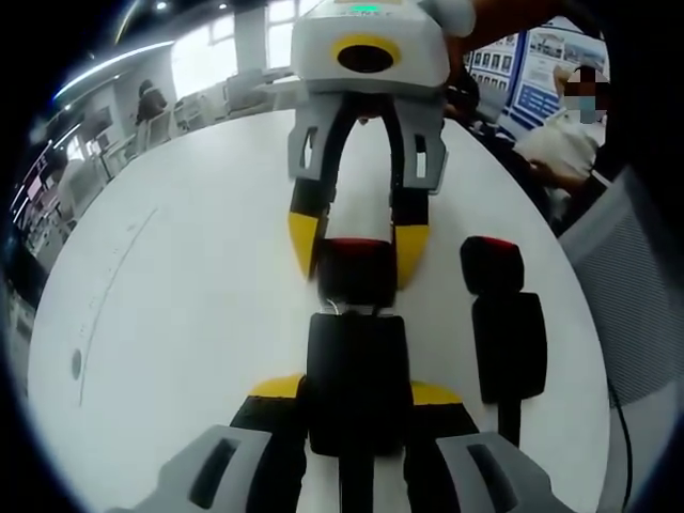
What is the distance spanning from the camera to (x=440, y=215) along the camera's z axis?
217mm

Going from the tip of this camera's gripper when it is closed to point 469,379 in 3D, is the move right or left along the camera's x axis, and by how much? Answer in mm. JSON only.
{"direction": "right", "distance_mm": 75}

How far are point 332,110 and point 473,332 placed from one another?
176 mm

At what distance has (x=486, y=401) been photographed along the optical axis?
0.108 meters

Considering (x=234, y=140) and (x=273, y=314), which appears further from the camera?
(x=234, y=140)

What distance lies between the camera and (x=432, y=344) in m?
0.140

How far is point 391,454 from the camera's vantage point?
97 mm

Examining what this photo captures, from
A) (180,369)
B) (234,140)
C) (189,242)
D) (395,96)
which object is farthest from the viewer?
(234,140)

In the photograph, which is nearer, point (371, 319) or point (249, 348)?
point (371, 319)

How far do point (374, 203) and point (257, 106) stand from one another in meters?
3.276

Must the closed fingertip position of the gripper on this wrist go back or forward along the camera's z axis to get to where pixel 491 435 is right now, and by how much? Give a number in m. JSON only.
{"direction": "back", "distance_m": 0.065}

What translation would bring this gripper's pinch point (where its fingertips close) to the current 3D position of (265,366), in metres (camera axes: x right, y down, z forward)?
(-0.058, -0.001, 0.014)

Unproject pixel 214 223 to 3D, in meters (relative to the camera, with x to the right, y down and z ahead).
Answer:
(-0.146, -0.056, 0.207)

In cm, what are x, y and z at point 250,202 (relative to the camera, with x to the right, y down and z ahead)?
(-11.2, -8.2, 22.6)

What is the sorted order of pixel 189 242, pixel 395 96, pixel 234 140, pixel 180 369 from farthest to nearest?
pixel 234 140 → pixel 189 242 → pixel 180 369 → pixel 395 96

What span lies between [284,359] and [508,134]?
7.383 feet

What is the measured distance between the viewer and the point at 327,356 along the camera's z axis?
10.3 centimetres

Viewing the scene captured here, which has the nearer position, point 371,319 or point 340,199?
point 371,319

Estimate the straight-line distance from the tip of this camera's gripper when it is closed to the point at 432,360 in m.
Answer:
0.053

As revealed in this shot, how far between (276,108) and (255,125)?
6.779ft

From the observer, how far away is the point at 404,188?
0.126m

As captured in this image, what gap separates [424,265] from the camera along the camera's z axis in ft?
0.586

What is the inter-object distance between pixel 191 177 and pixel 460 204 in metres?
0.395

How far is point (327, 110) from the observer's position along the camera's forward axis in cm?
11.1

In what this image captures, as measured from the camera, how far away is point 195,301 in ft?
0.503

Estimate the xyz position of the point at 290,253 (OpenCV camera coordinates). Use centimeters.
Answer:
(-5.1, -1.8, 18.3)

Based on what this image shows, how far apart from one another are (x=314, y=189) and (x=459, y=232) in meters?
0.147
